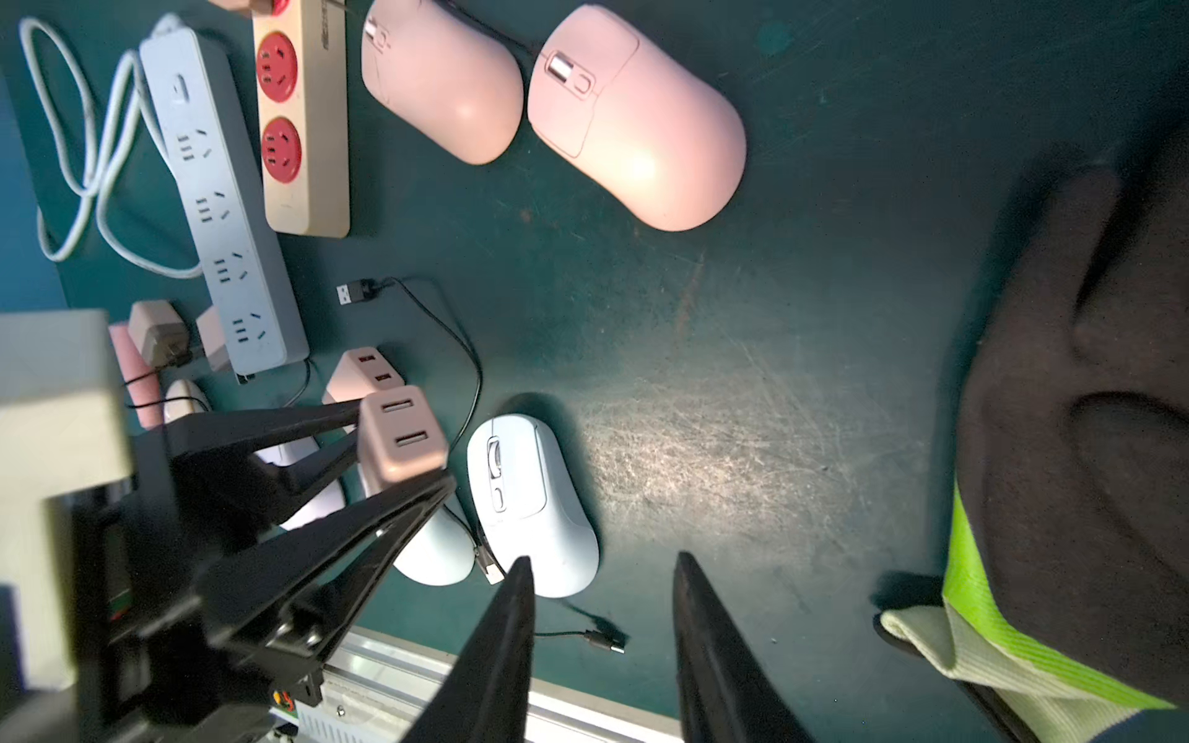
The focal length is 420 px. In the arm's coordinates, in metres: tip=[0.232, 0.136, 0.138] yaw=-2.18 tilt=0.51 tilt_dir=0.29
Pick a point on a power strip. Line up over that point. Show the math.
Power strip: pixel (299, 34)
Spot straight below the gripper: (707, 421)
Error right in the picture ≈ -0.240 m
Error up in the picture ≈ 0.199 m
Picture right, in the arm's axes = (cos(yaw), sin(yaw)) = (cos(-2.18), sin(-2.18)) = (-0.572, -0.820)
Picture up, in the arm's axes = (-sin(yaw), cos(yaw)) = (0.820, -0.572)
Move = error right × picture right + error up × picture up = -0.240 × (-0.572, -0.820) + 0.199 × (0.820, -0.572) = (0.300, 0.083) m
Target = tip + move = (0.232, 0.136) + (0.300, 0.083) = (0.532, 0.219) m
Distance to move = √(0.300² + 0.083²) = 0.311 m
Already lined up (within 0.02 m)? 0.311 ≥ 0.02, so no
